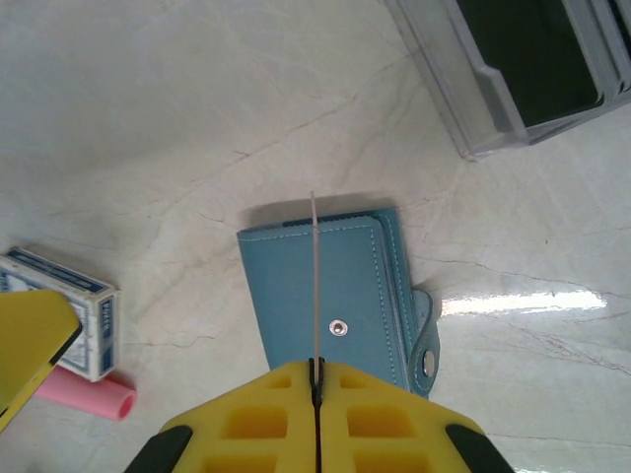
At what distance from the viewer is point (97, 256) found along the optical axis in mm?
250

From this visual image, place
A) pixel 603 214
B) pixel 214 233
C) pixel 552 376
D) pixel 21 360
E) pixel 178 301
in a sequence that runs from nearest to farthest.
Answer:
pixel 21 360, pixel 603 214, pixel 552 376, pixel 214 233, pixel 178 301

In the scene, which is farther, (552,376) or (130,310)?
(130,310)

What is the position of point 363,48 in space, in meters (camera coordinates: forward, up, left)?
(0.163, 0.080, -0.022)

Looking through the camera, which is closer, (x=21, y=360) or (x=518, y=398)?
(x=21, y=360)

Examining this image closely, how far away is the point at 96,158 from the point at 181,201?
6.3cm

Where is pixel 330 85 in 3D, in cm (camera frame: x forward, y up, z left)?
(17.2, 6.8, -0.9)

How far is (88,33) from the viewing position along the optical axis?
20.6 centimetres

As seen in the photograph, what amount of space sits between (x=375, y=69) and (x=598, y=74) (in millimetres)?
88

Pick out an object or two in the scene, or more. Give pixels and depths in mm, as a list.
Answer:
- card holder (330, 297): 185 mm
- playing-card box (93, 335): 245 mm

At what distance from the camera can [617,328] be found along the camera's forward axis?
0.16 m

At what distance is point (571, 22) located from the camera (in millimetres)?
95

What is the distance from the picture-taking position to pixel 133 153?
21.8cm

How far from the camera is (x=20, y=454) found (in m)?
0.36

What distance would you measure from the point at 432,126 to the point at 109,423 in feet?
1.02

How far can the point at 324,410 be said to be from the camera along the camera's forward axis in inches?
2.64

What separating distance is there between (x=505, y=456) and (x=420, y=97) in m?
0.18

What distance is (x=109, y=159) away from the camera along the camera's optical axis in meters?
0.23
